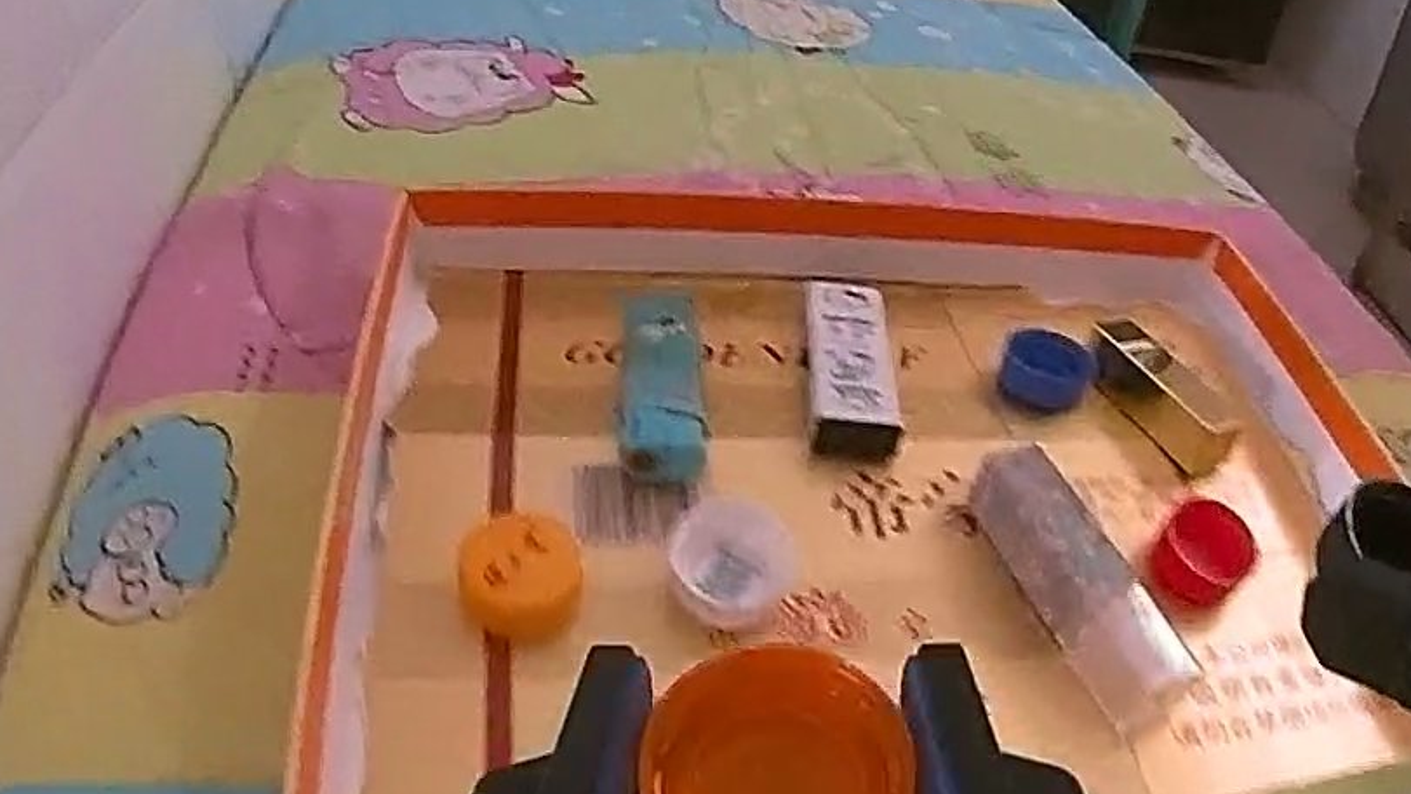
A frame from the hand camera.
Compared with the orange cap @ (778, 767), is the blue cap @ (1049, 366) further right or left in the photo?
right
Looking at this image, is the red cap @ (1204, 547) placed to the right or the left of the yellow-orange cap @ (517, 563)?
right
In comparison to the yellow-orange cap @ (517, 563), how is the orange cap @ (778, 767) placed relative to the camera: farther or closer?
closer
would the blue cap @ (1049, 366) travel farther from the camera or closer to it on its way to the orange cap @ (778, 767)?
closer
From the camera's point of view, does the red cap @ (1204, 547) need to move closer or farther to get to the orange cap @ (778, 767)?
closer
